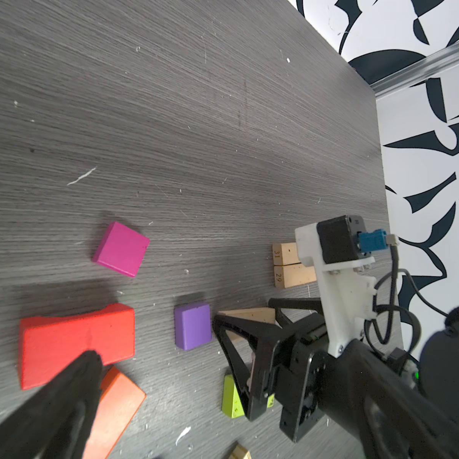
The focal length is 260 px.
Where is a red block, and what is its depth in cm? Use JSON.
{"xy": [53, 338], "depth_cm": 14.3}
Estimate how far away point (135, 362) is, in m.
0.20
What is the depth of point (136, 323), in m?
0.20
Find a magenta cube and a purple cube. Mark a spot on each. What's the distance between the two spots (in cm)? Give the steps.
Magenta cube: pixel (122, 249), depth ≈ 18.7 cm
Purple cube: pixel (193, 330), depth ≈ 21.9 cm
Offset across the image ≈ 8.4 cm
Depth offset = 21.9 - 18.7 = 3.2 cm
Total distance = √(offset across the image² + depth offset²) = √(8.4² + 3.2²) = 9.0 cm
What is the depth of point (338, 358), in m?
0.18
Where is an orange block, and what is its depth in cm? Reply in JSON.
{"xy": [122, 397], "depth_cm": 17.5}
